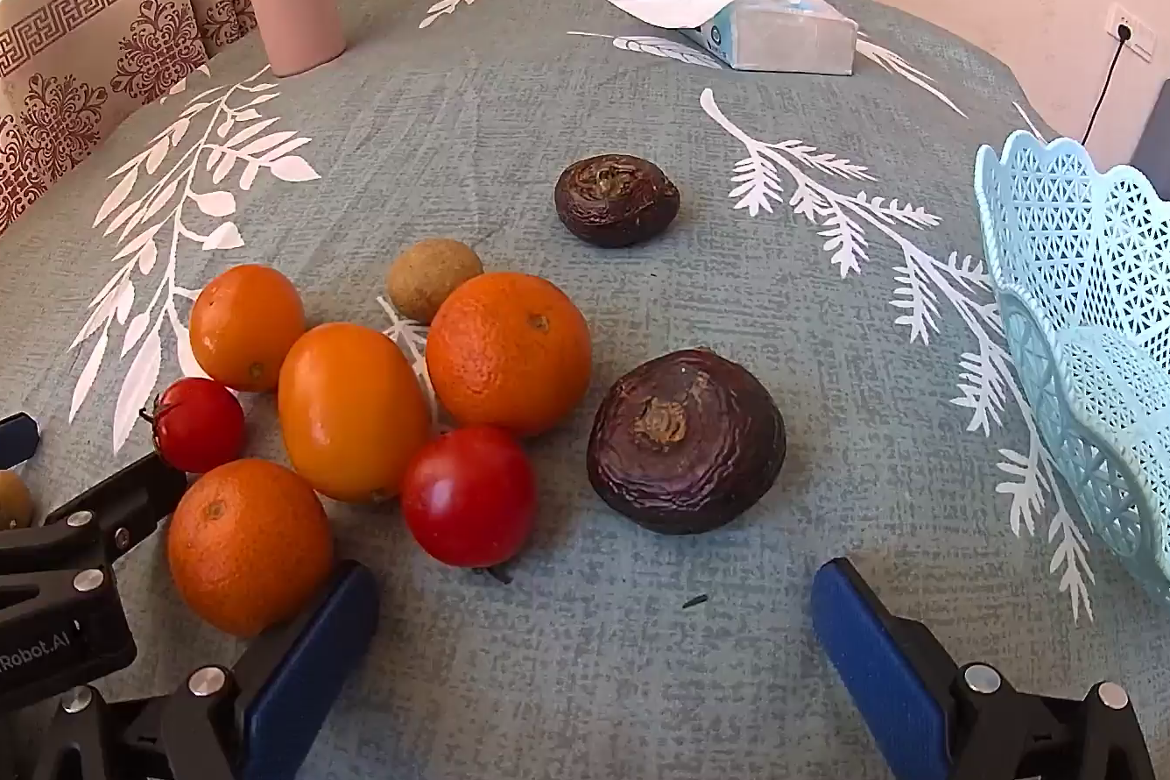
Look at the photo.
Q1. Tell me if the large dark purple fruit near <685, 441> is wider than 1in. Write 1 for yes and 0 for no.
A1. 1

